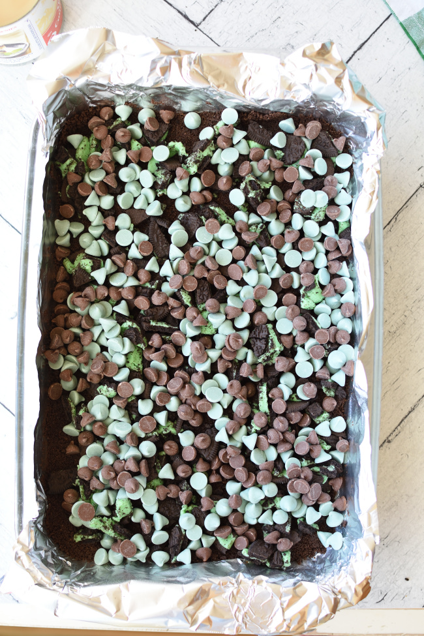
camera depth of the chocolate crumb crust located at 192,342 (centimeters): 50.8
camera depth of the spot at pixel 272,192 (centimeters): 51.3
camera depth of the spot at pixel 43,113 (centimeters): 48.9
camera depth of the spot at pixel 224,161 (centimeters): 51.3
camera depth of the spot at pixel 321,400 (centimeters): 51.7
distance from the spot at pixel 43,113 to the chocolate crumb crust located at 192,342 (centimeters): 18.0
